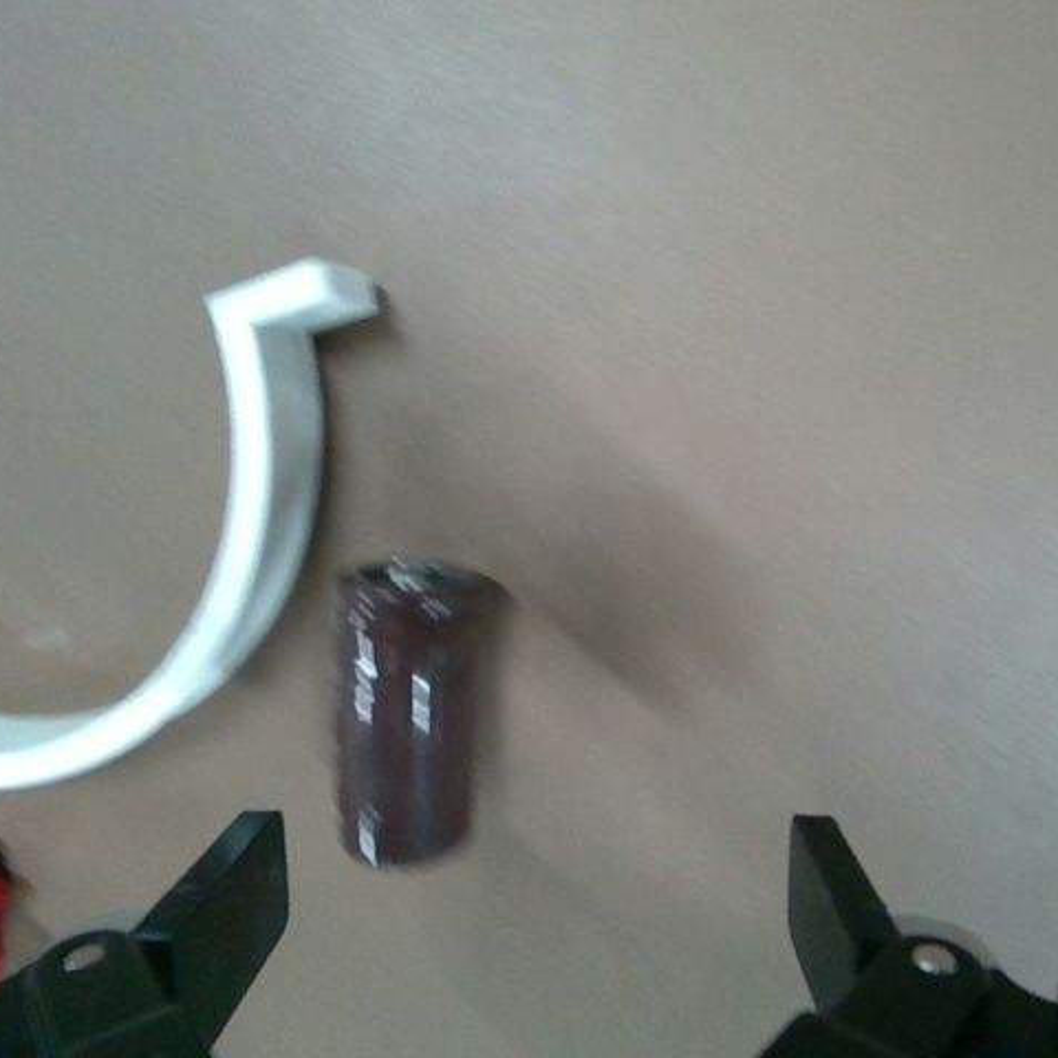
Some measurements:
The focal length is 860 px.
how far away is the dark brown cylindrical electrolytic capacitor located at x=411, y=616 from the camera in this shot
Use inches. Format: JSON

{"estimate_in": 6.6}

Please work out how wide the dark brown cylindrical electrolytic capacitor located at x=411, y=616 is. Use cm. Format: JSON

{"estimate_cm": 2.8}

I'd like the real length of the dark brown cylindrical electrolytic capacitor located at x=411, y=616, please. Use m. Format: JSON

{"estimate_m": 0.063}

